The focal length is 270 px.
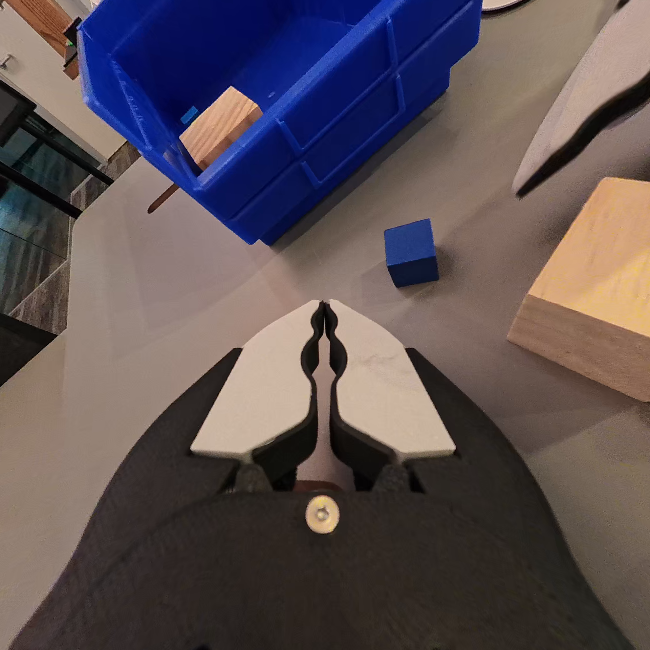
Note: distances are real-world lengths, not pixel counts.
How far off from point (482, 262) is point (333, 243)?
99 millimetres

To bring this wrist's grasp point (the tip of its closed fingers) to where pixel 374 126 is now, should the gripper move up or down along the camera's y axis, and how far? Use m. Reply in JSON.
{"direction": "up", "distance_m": 0.122}

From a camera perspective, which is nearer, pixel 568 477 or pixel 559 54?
pixel 568 477

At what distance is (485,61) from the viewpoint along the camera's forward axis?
20.6 cm

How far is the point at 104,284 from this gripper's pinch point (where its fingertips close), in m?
0.330

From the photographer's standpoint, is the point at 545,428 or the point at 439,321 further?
the point at 439,321

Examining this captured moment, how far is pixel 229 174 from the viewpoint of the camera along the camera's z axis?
158 millimetres

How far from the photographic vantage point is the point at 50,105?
265.2cm

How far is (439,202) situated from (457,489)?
174mm

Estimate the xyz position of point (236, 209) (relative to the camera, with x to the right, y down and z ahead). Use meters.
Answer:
(-0.057, -0.074, 0.175)

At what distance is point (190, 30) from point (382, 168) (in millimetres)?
293

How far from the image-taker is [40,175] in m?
3.944

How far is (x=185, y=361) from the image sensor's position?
223mm

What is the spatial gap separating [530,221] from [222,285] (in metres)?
0.222

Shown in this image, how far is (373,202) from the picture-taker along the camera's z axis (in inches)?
7.95

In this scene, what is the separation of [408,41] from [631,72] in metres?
0.118

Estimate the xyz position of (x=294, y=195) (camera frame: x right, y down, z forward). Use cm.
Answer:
(-2.1, -9.0, 18.9)

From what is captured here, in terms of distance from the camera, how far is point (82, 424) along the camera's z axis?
25.0 centimetres

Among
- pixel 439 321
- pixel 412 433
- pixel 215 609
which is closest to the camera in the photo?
pixel 215 609

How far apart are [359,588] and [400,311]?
136mm

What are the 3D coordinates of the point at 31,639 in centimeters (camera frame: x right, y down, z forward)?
(-4.2, 4.5, 3.9)

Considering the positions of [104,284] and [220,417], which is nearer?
[220,417]

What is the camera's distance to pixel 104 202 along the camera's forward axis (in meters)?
0.433

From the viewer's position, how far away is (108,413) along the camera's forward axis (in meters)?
0.240

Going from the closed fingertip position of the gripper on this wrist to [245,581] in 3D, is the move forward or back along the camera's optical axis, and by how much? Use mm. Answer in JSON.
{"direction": "back", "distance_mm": 101}

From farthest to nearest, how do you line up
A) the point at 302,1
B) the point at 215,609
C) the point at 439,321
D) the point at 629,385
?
the point at 302,1
the point at 439,321
the point at 629,385
the point at 215,609

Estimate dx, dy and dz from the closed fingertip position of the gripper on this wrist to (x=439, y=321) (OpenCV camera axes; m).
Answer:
(0.063, 0.008, 0.008)
